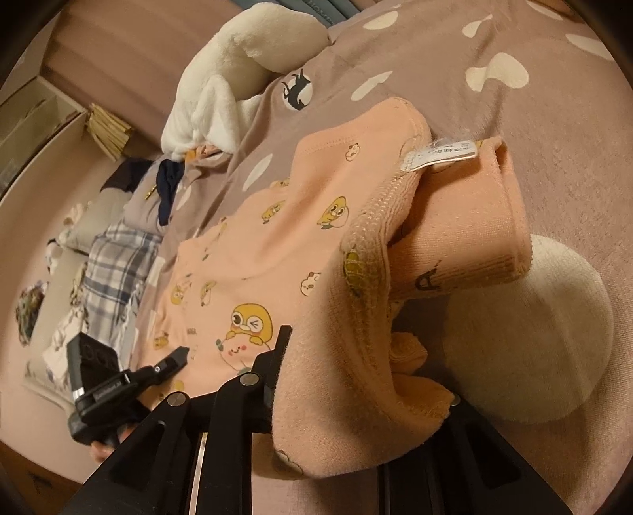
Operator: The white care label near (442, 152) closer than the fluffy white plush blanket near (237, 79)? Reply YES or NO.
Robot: YES.
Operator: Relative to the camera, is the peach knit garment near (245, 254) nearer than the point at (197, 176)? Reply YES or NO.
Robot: YES.
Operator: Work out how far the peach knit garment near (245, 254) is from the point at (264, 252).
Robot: Approximately 22 mm.
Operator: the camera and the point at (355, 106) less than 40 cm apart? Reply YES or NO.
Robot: YES.
